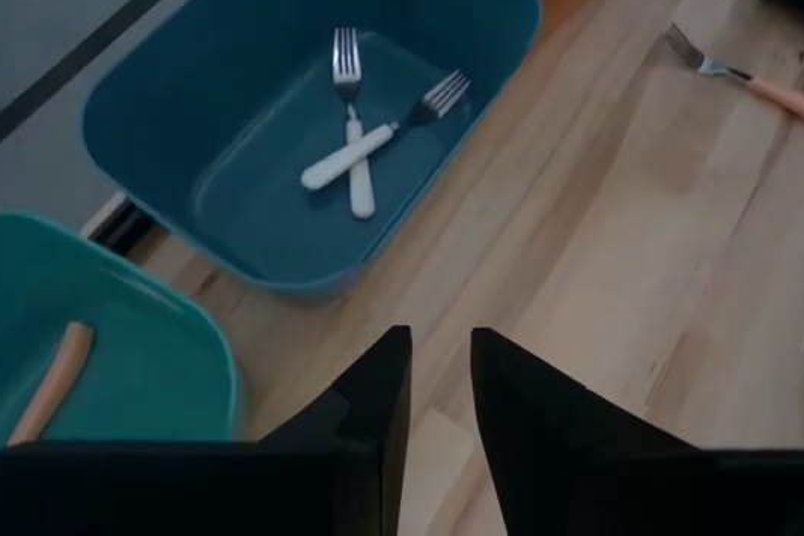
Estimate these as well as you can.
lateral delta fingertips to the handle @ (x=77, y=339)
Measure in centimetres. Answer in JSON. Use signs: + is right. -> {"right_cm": -23.8}
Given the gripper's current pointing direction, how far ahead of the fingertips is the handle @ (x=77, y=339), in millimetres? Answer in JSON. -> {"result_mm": 201}
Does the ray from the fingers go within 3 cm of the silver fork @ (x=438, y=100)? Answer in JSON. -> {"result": false}
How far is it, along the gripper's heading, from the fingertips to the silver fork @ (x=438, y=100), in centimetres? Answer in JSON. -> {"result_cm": 34.3}
